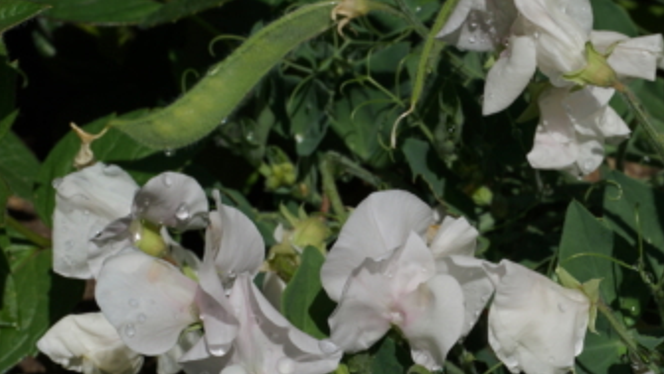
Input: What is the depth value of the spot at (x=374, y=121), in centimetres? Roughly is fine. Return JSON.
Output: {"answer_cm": 46}
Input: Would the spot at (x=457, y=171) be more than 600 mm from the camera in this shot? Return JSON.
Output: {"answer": false}
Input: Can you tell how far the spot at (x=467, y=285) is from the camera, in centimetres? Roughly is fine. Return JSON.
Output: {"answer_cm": 34}
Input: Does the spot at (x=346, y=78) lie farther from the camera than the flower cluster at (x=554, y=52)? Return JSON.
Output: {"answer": true}
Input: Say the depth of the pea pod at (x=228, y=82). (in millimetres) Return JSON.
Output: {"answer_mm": 385}
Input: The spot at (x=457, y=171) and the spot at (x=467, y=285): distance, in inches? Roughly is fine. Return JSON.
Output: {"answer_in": 4}
